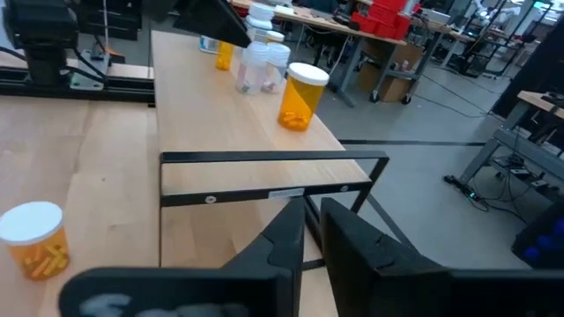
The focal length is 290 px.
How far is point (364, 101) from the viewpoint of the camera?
334.7cm

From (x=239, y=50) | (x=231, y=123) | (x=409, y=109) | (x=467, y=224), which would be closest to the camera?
(x=231, y=123)

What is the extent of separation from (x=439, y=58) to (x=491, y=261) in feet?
18.242

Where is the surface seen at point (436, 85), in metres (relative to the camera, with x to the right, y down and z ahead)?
(2.610, -1.267, 4.817)

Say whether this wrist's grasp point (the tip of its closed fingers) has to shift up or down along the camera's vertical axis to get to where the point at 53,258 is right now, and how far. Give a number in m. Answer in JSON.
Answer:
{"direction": "down", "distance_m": 0.074}

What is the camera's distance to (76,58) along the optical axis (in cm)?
59.8

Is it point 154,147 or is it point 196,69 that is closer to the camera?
point 196,69

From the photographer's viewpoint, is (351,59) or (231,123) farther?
(351,59)

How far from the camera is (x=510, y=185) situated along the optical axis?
100.64 inches

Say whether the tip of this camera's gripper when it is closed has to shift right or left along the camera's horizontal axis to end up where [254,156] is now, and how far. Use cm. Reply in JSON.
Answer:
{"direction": "left", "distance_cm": 3.2}

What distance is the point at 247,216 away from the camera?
406 millimetres

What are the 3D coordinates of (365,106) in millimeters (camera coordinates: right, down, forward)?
(930, -605, 3226)

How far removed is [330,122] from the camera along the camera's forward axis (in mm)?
2662

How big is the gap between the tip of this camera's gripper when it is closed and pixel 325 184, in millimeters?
162

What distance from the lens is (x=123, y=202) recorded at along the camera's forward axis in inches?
14.47

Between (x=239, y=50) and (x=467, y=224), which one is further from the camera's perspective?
(x=467, y=224)

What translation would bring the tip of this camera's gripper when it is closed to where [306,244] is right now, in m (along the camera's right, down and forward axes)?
(0.021, 0.097, 0.283)

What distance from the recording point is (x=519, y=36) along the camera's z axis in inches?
201.41

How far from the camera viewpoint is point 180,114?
0.965 ft

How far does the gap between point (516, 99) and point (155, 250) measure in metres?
4.952

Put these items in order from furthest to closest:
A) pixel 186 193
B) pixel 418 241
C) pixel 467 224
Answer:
pixel 467 224 > pixel 418 241 > pixel 186 193

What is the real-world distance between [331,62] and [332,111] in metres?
0.898

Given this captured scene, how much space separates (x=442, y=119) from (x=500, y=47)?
3182mm

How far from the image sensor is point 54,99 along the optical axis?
0.503 metres

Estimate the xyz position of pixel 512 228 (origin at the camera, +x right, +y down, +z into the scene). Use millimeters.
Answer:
(1667, 496, 2052)

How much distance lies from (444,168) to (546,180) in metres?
0.721

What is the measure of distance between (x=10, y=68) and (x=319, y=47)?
3.023 meters
